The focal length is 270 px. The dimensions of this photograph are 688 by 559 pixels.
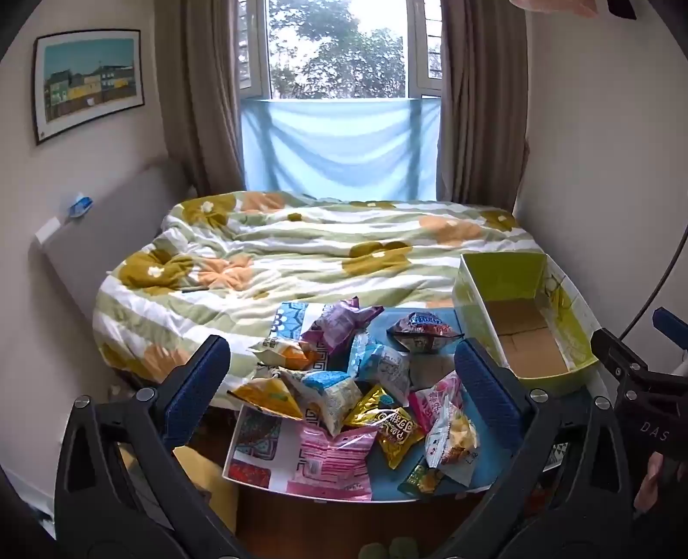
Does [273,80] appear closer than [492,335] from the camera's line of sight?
No

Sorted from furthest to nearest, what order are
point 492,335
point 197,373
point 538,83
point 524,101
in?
1. point 524,101
2. point 538,83
3. point 492,335
4. point 197,373

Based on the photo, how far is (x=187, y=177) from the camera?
4.771 ft

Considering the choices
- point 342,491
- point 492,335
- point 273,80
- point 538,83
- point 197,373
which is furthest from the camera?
point 273,80

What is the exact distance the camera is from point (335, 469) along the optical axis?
29.3 centimetres

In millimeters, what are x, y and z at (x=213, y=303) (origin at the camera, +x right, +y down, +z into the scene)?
(-475, 91, 892)

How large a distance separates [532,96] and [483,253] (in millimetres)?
1355

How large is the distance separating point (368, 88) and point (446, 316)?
1447mm

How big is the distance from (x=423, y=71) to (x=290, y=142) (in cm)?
96.3

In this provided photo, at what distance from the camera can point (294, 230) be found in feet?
3.88

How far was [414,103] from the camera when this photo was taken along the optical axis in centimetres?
133.4

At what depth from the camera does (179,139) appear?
1279mm

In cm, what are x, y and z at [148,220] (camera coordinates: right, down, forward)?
(-102.4, -29.4, 109.5)

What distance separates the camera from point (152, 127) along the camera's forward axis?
1115 millimetres

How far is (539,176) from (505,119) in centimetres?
39.9

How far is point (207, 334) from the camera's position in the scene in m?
0.80

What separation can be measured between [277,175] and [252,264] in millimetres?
842

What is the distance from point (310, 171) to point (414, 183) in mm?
691

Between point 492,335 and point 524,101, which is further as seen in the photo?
point 524,101

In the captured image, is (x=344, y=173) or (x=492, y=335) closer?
(x=492, y=335)

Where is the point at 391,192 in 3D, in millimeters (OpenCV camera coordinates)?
(314, -572, 1686)

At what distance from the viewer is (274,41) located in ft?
3.60

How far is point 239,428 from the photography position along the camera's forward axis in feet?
1.20
